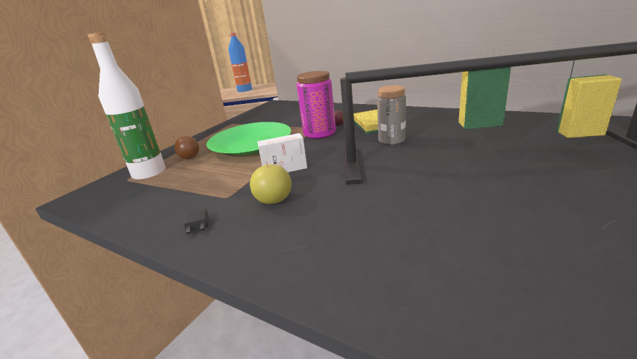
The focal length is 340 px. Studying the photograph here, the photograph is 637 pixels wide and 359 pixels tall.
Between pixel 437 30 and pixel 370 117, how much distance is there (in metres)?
0.321

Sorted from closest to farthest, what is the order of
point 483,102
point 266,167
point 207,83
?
point 266,167 < point 483,102 < point 207,83

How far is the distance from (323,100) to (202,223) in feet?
1.387

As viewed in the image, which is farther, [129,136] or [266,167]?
[129,136]

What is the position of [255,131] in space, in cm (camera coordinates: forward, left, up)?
(94.9, 17.4, 13.3)

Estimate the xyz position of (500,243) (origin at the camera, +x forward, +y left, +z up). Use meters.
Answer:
(0.455, -0.241, -0.085)

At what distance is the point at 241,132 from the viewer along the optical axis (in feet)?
3.100

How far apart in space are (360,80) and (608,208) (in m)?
0.427

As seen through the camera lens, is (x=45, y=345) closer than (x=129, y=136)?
No

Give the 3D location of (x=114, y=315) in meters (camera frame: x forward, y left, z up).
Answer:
(1.179, 0.701, -0.468)

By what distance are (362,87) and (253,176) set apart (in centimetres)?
67.9

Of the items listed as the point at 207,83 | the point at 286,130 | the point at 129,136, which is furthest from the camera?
the point at 207,83

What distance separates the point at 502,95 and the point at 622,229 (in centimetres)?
29.2

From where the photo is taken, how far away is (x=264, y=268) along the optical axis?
0.464 meters

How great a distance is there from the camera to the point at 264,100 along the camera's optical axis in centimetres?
207.0

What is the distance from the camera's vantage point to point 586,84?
58.4 cm

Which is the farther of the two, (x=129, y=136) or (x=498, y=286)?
(x=129, y=136)

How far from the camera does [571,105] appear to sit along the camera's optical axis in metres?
0.610

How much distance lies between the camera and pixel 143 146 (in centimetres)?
74.6

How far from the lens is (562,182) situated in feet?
1.862

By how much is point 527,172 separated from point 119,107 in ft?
2.597

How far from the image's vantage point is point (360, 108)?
1.063m

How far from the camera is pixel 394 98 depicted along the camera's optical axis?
732 mm
